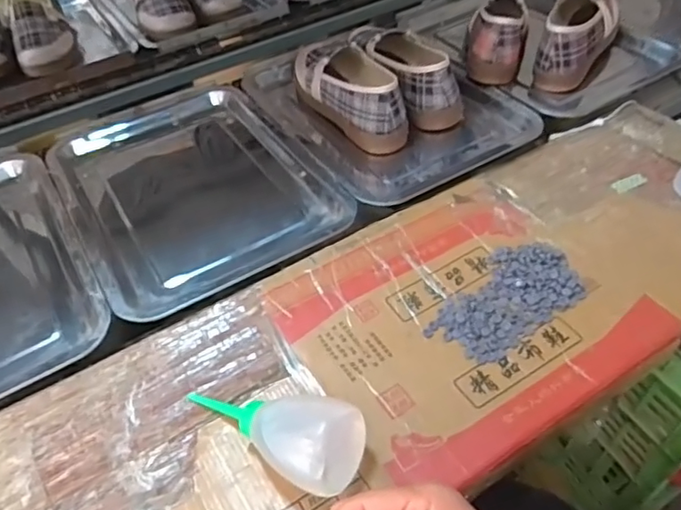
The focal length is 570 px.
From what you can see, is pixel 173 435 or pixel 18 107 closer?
pixel 173 435

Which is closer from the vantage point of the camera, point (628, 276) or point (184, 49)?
point (628, 276)

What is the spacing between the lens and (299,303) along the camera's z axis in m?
0.54

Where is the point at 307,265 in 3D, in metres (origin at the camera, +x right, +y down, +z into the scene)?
(-0.032, 0.010, 0.569)

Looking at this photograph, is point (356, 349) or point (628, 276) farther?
point (628, 276)

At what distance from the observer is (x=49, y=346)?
53.0cm

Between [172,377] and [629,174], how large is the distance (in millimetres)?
554

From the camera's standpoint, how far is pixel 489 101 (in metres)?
0.76

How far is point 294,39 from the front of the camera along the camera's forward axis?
993 millimetres

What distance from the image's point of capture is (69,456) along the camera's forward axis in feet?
1.47

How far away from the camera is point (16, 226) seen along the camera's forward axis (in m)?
0.65

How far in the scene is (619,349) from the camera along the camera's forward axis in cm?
49.6

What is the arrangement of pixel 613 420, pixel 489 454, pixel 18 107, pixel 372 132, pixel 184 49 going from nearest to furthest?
pixel 489 454 < pixel 372 132 < pixel 613 420 < pixel 18 107 < pixel 184 49

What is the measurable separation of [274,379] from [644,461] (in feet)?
1.74

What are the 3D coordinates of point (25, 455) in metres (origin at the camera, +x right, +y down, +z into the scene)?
(-0.250, 0.159, 0.452)

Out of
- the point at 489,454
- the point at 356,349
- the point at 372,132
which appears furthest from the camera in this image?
the point at 372,132

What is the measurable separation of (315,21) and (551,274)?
2.255 ft

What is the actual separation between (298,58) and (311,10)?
0.795ft

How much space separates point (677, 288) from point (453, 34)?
0.57m

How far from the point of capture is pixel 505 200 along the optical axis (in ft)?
2.07

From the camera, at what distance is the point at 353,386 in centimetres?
47.7

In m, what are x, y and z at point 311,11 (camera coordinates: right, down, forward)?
(-0.052, -0.438, 1.023)

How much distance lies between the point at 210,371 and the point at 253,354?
3.9cm
